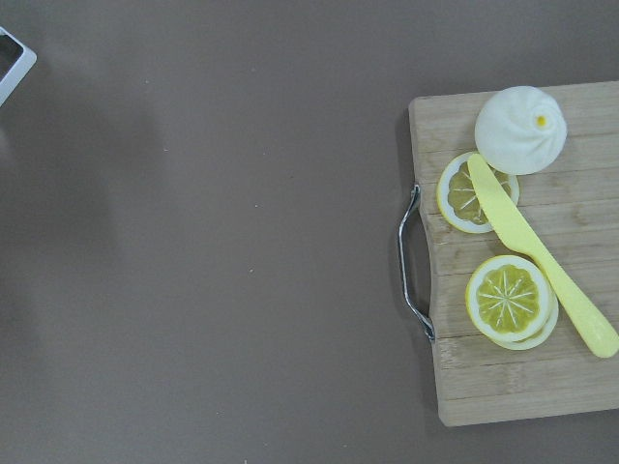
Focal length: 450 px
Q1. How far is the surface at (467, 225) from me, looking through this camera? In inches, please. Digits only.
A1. 12.5

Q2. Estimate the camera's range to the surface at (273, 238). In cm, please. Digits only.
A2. 33.4

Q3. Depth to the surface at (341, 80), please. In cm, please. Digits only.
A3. 33.6

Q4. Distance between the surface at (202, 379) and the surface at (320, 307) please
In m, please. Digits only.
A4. 0.102

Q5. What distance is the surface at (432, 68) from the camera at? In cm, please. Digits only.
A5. 33.7

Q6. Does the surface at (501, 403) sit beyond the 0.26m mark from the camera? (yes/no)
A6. yes

